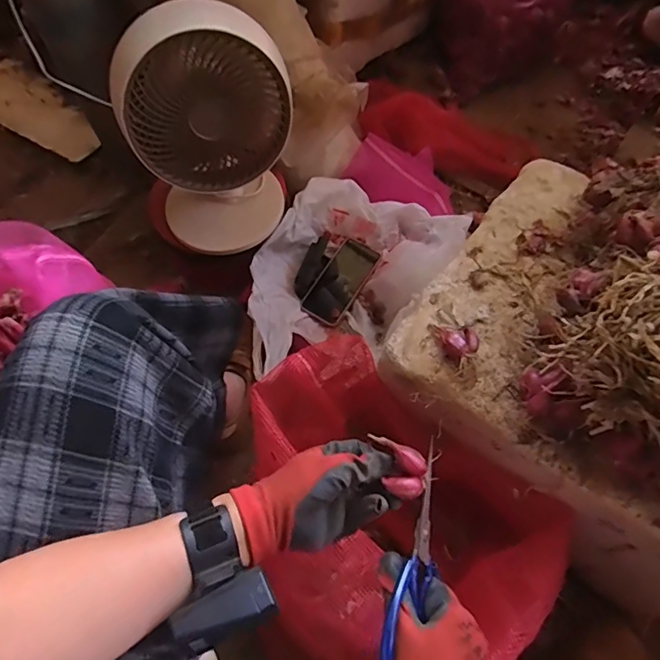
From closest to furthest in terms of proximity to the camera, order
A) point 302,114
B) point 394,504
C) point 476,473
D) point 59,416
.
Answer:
point 59,416
point 394,504
point 476,473
point 302,114

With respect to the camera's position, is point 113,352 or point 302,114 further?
point 302,114

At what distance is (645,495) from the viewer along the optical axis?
48.6cm

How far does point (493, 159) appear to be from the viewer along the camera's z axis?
1.12 meters

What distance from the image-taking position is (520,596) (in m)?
0.51

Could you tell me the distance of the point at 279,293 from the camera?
0.89 m

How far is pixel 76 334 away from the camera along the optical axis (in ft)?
1.29

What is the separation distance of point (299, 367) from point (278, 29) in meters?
0.59

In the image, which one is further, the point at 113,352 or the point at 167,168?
the point at 167,168

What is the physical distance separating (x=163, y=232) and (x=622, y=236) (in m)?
0.73

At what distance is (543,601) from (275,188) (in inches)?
29.44

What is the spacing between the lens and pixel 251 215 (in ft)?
3.06

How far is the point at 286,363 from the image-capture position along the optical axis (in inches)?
25.20

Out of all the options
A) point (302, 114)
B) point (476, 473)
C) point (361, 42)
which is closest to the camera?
point (476, 473)

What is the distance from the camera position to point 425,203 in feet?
3.14

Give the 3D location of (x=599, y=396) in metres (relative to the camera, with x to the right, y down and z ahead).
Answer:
(0.251, 0.062, 0.463)

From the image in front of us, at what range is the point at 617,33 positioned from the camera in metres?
1.38

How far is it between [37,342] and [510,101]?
1.29 meters

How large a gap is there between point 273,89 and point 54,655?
2.153ft

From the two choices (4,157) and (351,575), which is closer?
(351,575)

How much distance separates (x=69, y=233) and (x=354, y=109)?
0.68 metres

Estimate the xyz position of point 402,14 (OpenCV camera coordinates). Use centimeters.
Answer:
(17.6, -77.0, 121.3)

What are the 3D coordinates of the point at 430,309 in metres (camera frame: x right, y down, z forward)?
(0.122, -0.025, 0.603)
